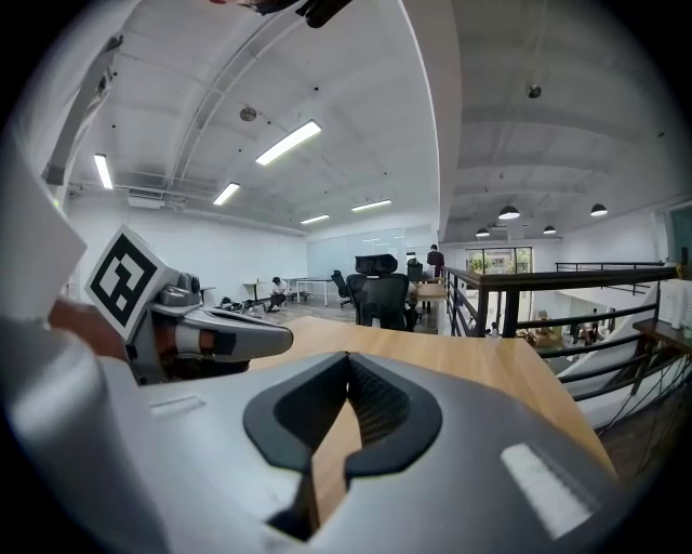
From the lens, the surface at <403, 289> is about 47 inches away.
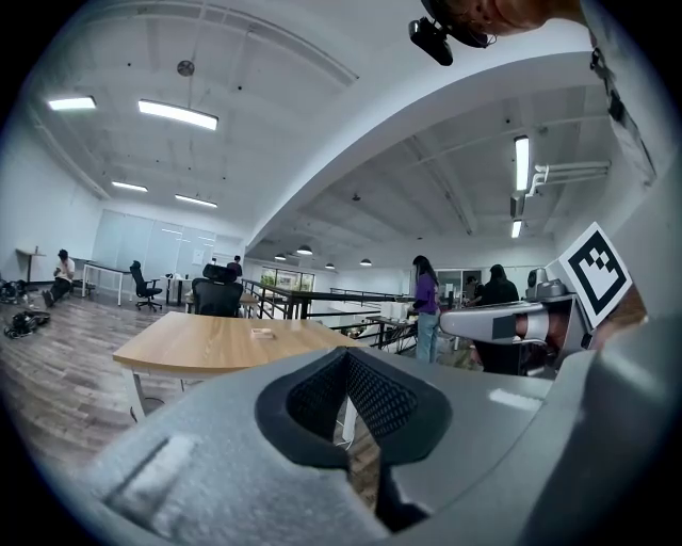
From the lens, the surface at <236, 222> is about 199 inches away.
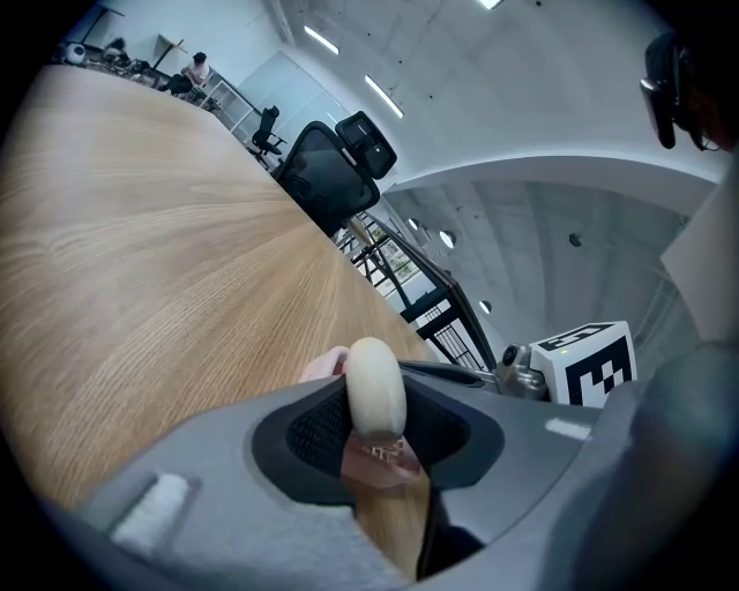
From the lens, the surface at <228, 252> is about 5 inches away.
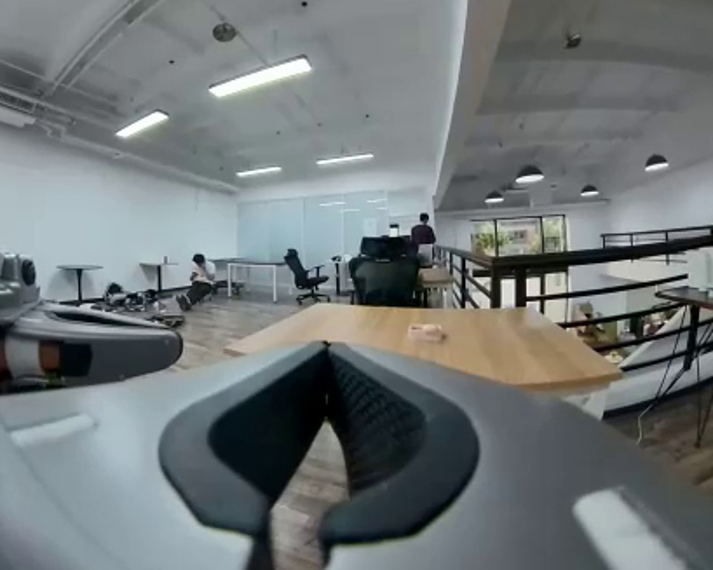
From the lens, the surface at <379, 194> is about 227 inches away.
